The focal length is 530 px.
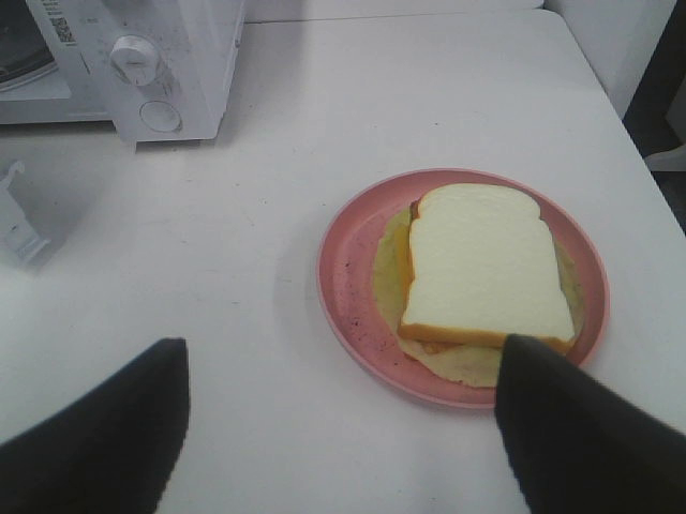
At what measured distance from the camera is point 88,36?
438mm

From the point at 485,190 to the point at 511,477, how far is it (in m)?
0.20

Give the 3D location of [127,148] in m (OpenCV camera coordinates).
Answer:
(-0.218, -0.089, 0.544)

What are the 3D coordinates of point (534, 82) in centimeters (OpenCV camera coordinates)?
(20.9, -16.7, 58.7)

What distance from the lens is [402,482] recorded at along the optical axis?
0.33 m

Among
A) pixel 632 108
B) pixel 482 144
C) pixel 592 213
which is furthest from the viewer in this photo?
pixel 632 108

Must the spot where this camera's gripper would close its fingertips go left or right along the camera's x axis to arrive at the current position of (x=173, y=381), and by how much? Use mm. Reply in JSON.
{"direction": "left", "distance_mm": 34}

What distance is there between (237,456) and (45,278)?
0.23 meters

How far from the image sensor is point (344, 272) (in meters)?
0.42

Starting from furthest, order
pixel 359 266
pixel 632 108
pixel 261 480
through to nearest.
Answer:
1. pixel 632 108
2. pixel 359 266
3. pixel 261 480

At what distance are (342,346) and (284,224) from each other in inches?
5.15

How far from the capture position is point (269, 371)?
380 millimetres

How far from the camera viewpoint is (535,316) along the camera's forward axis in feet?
1.11

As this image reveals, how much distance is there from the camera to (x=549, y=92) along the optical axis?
0.57 m

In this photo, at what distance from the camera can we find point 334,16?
0.69m

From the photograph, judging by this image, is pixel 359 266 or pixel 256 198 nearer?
pixel 359 266

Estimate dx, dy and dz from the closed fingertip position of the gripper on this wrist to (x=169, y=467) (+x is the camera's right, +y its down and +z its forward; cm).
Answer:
(-3.5, 1.5, -1.2)

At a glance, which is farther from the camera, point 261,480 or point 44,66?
point 44,66

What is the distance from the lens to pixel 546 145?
522mm

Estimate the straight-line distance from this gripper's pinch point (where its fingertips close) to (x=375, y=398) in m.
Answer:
0.26

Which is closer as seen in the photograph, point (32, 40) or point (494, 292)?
point (494, 292)

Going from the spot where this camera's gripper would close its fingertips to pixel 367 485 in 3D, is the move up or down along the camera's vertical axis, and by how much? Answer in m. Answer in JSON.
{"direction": "down", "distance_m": 0.121}

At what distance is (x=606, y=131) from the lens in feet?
1.75

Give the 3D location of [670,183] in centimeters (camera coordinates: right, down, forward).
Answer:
(79.8, -12.8, 131.6)

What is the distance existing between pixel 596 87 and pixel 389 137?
236 mm

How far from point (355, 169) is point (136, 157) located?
21.8 centimetres

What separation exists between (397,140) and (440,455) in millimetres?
305
